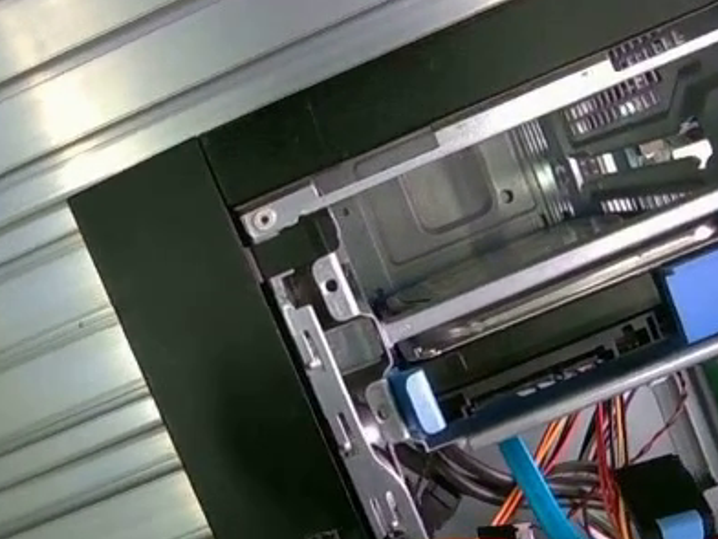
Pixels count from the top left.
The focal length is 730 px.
What's the distance from my viewpoint to the spot at pixel 385,19 (m)?
0.343
What's the distance from my viewpoint to the spot at pixel 510,215 (m)?
0.347
What's the distance from my viewpoint to the spot at pixel 30,400 (m)?
0.347
